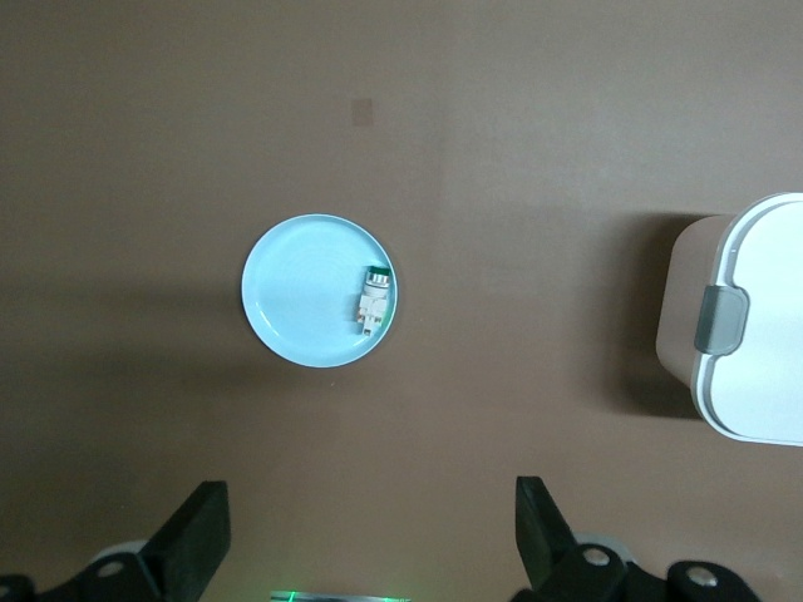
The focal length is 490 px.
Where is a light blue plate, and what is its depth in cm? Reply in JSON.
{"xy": [295, 301], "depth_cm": 59.5}
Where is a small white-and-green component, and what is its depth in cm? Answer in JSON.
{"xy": [374, 301], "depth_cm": 56.1}
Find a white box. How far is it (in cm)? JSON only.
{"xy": [755, 375], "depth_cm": 45.3}
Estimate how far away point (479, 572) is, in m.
0.668
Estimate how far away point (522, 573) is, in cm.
66.8
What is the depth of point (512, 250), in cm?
58.5
